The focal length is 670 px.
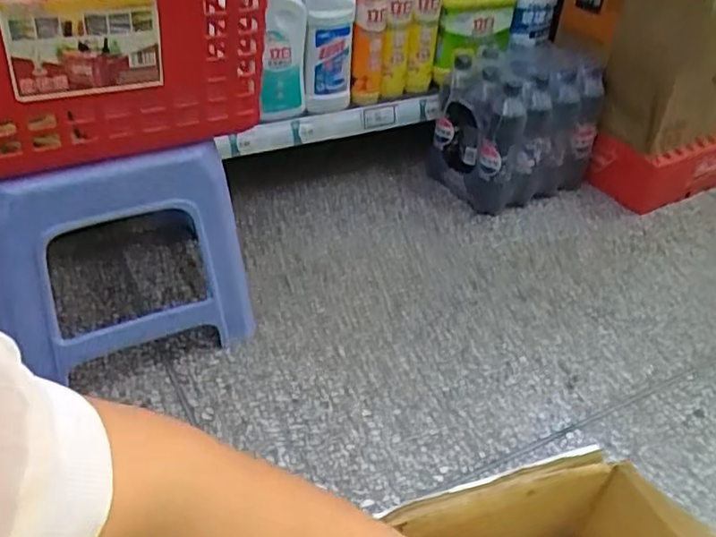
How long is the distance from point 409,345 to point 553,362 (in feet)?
0.642

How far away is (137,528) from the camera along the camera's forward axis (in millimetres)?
224

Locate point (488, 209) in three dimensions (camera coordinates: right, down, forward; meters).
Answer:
(0.233, -0.105, 1.206)

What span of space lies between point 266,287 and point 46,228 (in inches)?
12.98

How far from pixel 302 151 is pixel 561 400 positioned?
0.602 m

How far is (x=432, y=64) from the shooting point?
1269mm

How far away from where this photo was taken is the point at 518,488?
1.195 ft

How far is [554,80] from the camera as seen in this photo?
1.159m

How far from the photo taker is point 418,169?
126.6cm

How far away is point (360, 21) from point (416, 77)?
0.600 ft

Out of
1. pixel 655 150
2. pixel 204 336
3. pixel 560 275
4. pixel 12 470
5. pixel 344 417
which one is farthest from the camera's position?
pixel 655 150

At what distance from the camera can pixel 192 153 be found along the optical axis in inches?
29.55

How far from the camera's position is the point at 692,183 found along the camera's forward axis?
1306mm

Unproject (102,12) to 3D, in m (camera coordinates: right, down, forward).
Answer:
(-0.237, -0.237, 0.625)

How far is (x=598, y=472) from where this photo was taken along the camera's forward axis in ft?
1.245

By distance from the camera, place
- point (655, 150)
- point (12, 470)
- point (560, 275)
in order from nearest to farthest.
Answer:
point (12, 470) → point (560, 275) → point (655, 150)

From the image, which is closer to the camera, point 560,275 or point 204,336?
point 204,336

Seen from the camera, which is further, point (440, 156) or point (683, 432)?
point (440, 156)

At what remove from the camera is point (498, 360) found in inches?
35.67

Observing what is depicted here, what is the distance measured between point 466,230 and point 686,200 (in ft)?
1.612

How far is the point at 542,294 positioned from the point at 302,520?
0.831 meters

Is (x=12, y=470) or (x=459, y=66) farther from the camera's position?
(x=459, y=66)

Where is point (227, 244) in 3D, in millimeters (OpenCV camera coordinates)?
(-165, -30, 853)
